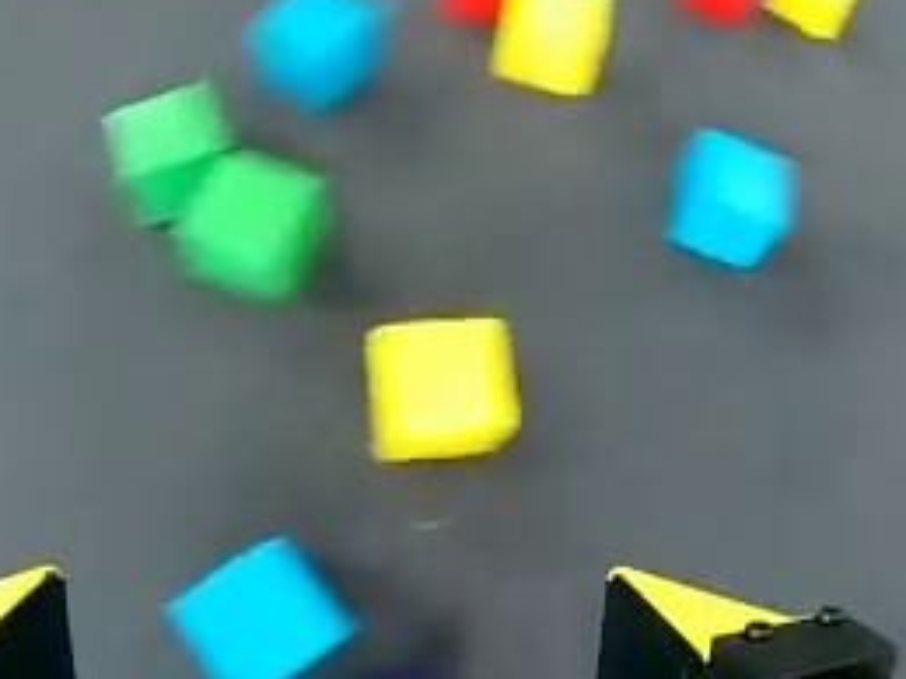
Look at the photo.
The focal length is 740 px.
Operator: Sweeping across the image from its right edge, which of the green cube near (166, 138) or the yellow cube near (446, 383) would the gripper draw level with first?
Robot: the yellow cube
Operator: If I poke the left side of the yellow cube near (446, 383), as seen in the image, does it move closer to the blue cube near (257, 624)?
Robot: no
Operator: Would the horizontal pixel coordinate of the centre be larger than that of the blue cube near (257, 624)?
Robot: yes
